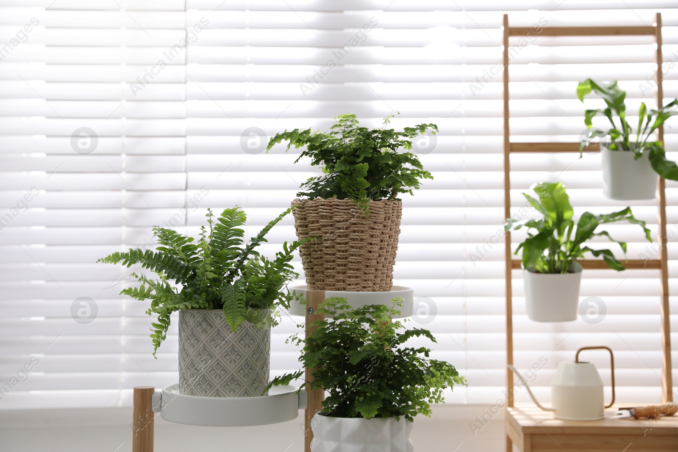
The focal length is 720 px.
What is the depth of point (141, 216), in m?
1.751
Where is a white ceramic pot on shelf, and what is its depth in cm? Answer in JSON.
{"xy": [552, 295], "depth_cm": 147.9}
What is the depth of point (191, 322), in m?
1.295
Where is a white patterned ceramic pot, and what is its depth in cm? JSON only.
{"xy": [222, 356], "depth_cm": 128.4}
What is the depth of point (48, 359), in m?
1.717
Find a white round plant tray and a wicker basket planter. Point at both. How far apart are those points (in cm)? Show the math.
White round plant tray: pixel (230, 407), depth ≈ 126.2 cm
Wicker basket planter: pixel (348, 242), depth ≈ 135.1 cm
Difference in the image plane ≈ 35.3 cm
Depth difference = 135.1 − 126.2 = 8.9 cm
Straight-line distance = √(difference in the image plane² + depth difference²) = √(35.3² + 8.9²) = 36.4 cm
